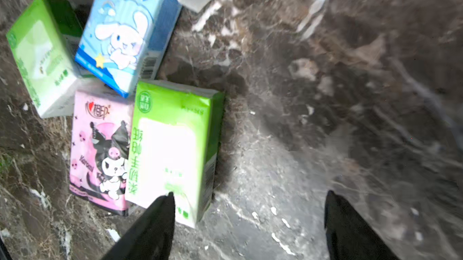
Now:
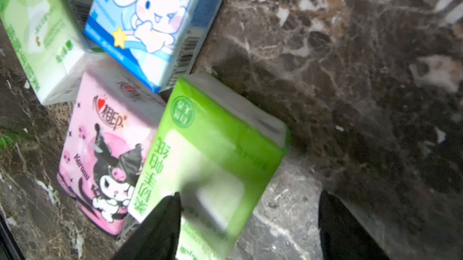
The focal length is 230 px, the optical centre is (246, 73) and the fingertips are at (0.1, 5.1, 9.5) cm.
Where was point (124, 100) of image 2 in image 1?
[107, 97]
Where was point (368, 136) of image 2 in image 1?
[270, 116]
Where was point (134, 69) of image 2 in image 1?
[110, 82]
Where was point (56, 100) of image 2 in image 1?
[52, 115]
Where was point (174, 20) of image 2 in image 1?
[135, 47]
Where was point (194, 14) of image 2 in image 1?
[150, 42]
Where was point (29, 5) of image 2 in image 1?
[36, 44]
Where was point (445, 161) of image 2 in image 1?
[315, 126]
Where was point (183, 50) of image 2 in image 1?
[144, 67]
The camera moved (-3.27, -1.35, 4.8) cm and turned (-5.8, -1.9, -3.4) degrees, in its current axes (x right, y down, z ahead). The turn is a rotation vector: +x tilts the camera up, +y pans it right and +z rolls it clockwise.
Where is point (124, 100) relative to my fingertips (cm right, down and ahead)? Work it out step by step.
Same point in image 1: (107, 97)
Lens distortion: small, but non-square pixels can throw off triangulation
Depth by eye: about 10.6 cm
Right of the camera = (x - centre x) * depth / focal length = (124 - 246) * 10.6 / 230 = -5.6 cm
Down from the camera = (y - centre y) * depth / focal length = (100 - 73) * 10.6 / 230 = 1.2 cm
From the fingertips = (right, down, depth) - fingertips = (-5.6, 1.2, 10.6) - (0.1, 5.1, 9.5) = (-5.7, -3.9, 1.1) cm
Is that point where the fingertips would close? no
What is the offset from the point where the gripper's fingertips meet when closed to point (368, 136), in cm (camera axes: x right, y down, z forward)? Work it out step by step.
Same point in image 1: (270, 116)
Lens distortion: small
Without the rotation = (270, 116) rotated by (5.8, 1.9, 3.4) degrees = (275, 94)
Disparity in x = 275 - 368 = -93 px
Pixels from centre = 275 - 246 = 29 px
Depth = (focal length * move right - pixels from centre * move ahead) / disparity = (230 * (-3.27) - 29 * 4.8) / (-93) = (-752.1 - 139.2) / (-93) = -891.3 / (-93) = 9.6 cm
Right of the camera = (x - centre x) * depth / focal length = (368 - 246) * 9.6 / 230 = 5.1 cm
Down from the camera = (y - centre y) * depth / focal length = (136 - 73) * 9.6 / 230 = 2.6 cm
From the fingertips = (right, down, depth) - fingertips = (5.1, 2.6, 9.6) - (0.1, 5.1, 9.5) = (5.0, -2.5, 0.1) cm
Is that point where the fingertips would close? no
